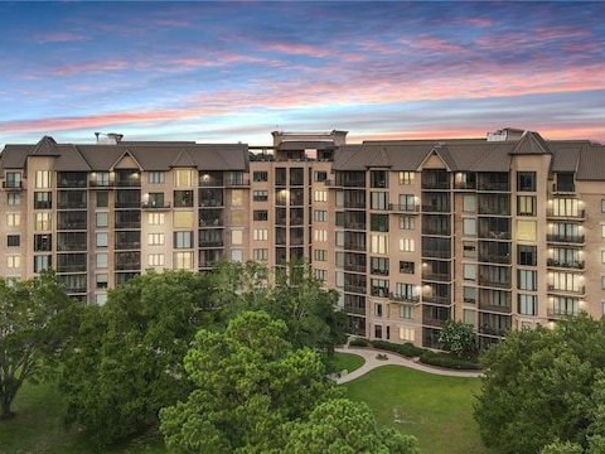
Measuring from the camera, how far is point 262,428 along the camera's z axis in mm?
27536

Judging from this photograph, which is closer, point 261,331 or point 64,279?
point 261,331

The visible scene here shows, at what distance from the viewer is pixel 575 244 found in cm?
5950

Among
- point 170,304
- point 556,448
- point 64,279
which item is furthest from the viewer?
point 64,279

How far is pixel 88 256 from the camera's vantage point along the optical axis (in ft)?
240

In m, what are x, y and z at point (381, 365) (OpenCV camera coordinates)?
(8.42, 14.75, 64.10)

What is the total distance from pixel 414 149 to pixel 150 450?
141 ft

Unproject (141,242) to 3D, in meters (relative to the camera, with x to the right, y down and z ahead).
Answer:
(-19.81, 1.94, 74.28)

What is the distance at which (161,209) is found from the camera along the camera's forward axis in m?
73.9

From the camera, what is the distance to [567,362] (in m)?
36.8

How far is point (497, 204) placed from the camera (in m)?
64.3

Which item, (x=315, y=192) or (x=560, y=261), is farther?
(x=315, y=192)

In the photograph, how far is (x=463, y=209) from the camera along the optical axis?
6669cm

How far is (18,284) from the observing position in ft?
159

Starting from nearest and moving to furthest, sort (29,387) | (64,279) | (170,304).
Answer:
(170,304), (29,387), (64,279)

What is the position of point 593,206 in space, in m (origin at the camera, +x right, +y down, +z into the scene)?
(28.81, -2.06, 59.26)

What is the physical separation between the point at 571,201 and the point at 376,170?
2171cm

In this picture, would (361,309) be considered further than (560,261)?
Yes

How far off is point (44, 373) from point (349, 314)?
122 ft

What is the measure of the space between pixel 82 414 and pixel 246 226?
37218 millimetres

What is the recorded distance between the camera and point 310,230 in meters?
78.3

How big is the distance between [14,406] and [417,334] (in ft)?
138

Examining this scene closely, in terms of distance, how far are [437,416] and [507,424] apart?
1185 cm
